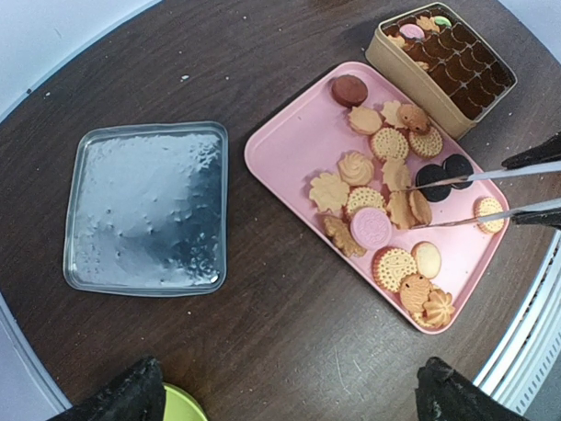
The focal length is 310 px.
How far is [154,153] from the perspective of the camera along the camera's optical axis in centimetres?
32.6

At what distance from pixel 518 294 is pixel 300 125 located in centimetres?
36.6

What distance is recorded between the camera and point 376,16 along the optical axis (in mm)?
425

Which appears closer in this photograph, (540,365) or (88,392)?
(88,392)

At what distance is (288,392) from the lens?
27.6cm

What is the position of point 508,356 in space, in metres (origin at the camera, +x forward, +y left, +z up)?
(0.300, -0.299, -0.190)

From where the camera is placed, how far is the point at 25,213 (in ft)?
0.972

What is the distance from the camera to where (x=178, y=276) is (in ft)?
0.967

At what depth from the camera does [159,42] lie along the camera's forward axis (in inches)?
14.76

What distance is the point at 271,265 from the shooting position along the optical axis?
1.015ft

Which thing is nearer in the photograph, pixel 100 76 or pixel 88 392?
pixel 88 392

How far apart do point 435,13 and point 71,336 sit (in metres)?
0.658

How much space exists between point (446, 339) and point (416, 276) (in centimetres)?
9.5

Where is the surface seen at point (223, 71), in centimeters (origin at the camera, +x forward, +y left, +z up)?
(36.7, 7.3, 17.9)

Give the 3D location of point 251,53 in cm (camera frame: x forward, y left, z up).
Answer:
(37.8, 3.9, 21.0)

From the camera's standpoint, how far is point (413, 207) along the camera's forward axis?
318mm

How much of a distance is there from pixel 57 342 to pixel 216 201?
24.6 centimetres

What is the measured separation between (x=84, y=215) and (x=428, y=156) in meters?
0.410

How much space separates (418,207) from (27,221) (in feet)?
1.527

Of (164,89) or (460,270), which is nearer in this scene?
(460,270)

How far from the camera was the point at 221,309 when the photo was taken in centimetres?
29.3
